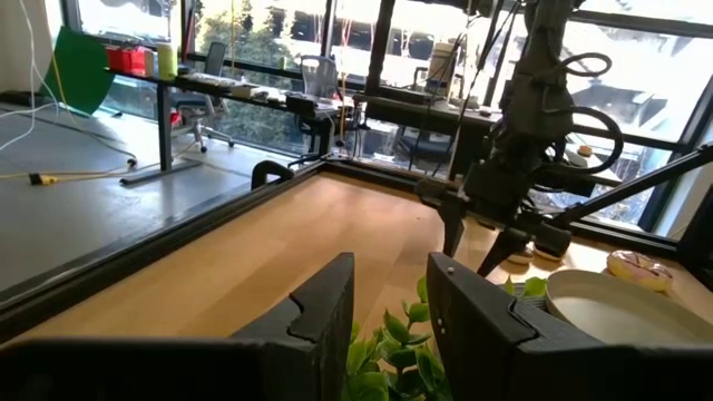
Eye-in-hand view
Depth to pixel (x=647, y=114), please.
A. 142 centimeters
B. 244 centimeters
C. 82 centimeters

B. 244 centimeters

Which one is farther, camera-wise: pixel (x=622, y=62) or pixel (x=225, y=334)?
A. pixel (x=225, y=334)
B. pixel (x=622, y=62)

B. pixel (x=622, y=62)

Quick check: how far is pixel (x=470, y=59) from pixel (x=213, y=309)?
A. 97 centimeters
B. 33 centimeters
C. 56 centimeters

A. 97 centimeters

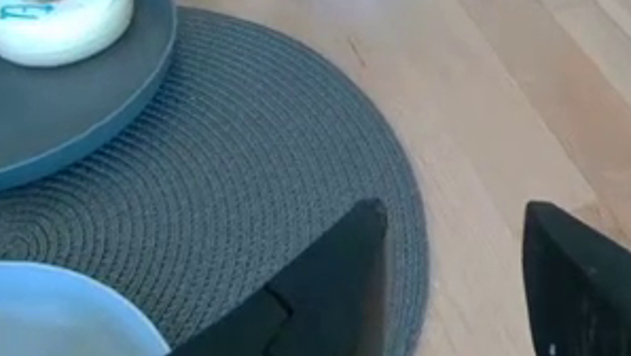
Depth to pixel (x=443, y=166), please.
A. 34 centimeters
B. 13 centimeters
C. 21 centimeters
D. 53 centimeters

A. 34 centimeters

Which one is farther, camera-wise: pixel (x=153, y=208) or pixel (x=100, y=92)?
A. pixel (x=153, y=208)
B. pixel (x=100, y=92)

B. pixel (x=100, y=92)

Quick check: how far is pixel (x=145, y=37) from pixel (x=153, y=208)?
A. 3 centimeters
B. 8 centimeters
C. 5 centimeters
D. 13 centimeters

D. 13 centimeters

